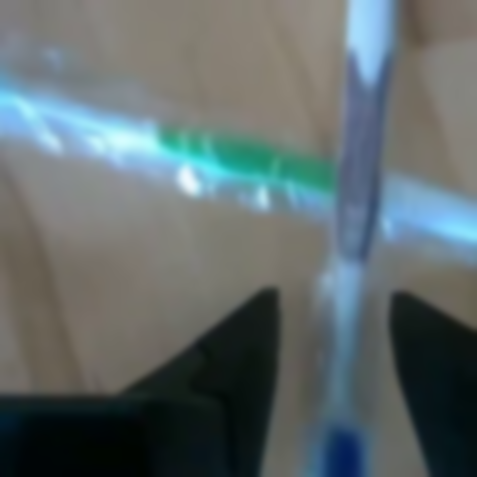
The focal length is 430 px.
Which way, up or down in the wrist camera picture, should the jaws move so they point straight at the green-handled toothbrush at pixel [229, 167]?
up

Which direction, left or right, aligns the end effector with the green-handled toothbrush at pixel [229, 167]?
left

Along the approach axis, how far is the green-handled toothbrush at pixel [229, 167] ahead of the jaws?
about 0.8 in

